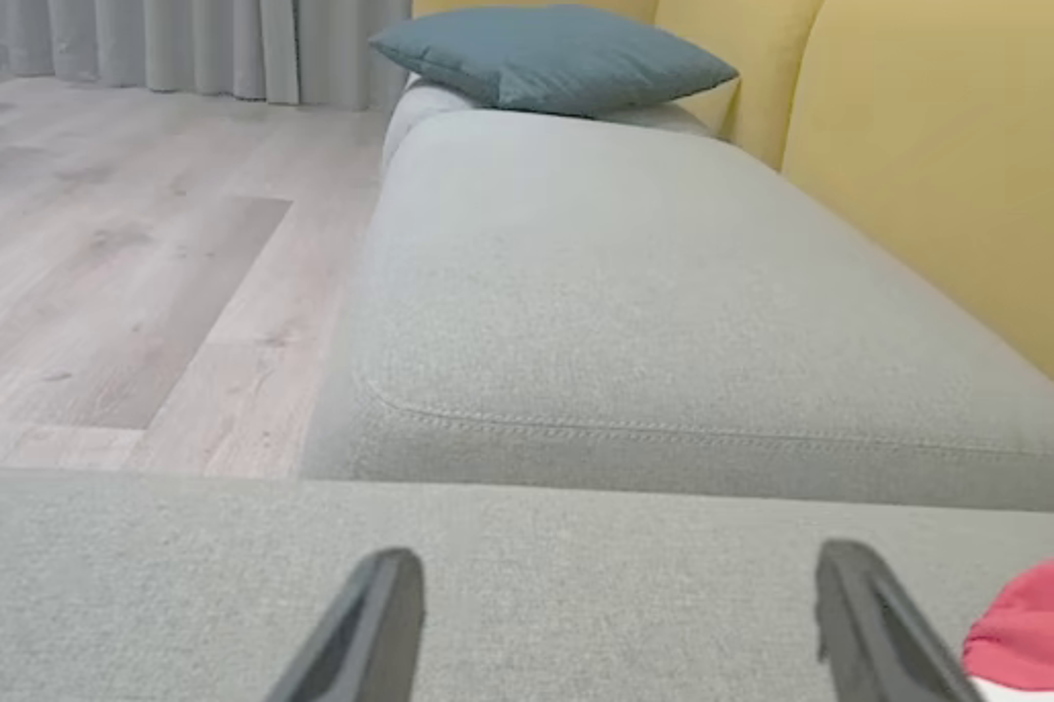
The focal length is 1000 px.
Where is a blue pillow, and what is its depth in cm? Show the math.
Location: (543, 60)
Endpoints: (391, 60), (721, 60)
Apparent size = 721 - 391 = 330 px
Actual size ≈ 57.1 cm
Depth = focal length × actual size / apparent size = 1000 × 57.1 / 330 = 173.0 cm
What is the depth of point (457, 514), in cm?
42.8
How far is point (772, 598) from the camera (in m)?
0.38
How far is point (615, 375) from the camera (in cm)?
64.0
